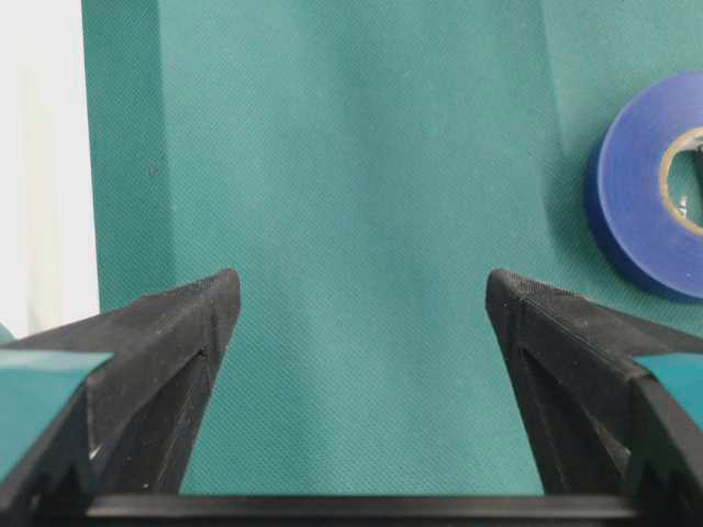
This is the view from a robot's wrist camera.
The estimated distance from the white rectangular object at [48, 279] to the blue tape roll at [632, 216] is 20 centimetres.
